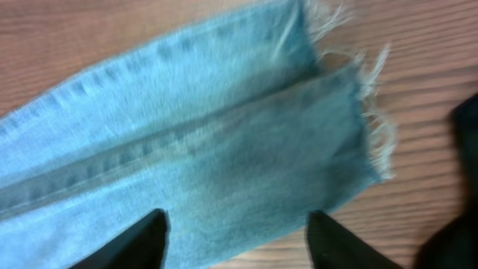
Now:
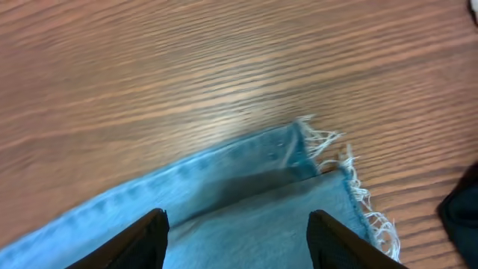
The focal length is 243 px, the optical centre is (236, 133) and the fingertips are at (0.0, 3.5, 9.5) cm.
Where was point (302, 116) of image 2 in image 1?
out of view
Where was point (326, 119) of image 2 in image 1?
out of view
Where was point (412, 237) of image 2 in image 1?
[410, 142]
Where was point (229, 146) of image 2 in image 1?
[218, 23]
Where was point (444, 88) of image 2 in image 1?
out of view
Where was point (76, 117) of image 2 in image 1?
out of view
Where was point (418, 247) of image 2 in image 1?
[413, 153]
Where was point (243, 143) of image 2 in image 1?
[233, 21]
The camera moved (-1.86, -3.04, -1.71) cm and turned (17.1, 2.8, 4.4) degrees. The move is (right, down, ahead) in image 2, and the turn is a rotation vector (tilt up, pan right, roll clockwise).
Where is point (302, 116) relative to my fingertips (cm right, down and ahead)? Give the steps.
Match in image 1: out of view, so can't triangulate
Depth by eye ≈ 18.3 cm
Right of the camera = (x - centre x) · depth / focal length = (302 - 236) · 18.3 / 243 = 5.0 cm
Down from the camera = (y - centre y) · depth / focal length = (116 - 133) · 18.3 / 243 = -1.3 cm
From the fingertips = (right, down, depth) - fingertips = (5.0, -1.3, 18.3) - (0.0, 3.5, 9.5) = (5.0, -4.8, 8.8) cm
Between the fingers? no
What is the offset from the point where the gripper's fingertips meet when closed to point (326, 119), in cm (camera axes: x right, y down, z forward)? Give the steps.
Match in image 1: out of view, so can't triangulate
Depth by eye ≈ 18.2 cm
Right of the camera = (x - centre x) · depth / focal length = (326 - 236) · 18.2 / 243 = 6.7 cm
Down from the camera = (y - centre y) · depth / focal length = (119 - 133) · 18.2 / 243 = -1.0 cm
From the fingertips = (right, down, depth) - fingertips = (6.7, -1.0, 18.2) - (0.0, 3.5, 9.5) = (6.7, -4.5, 8.7) cm
Between the fingers? no
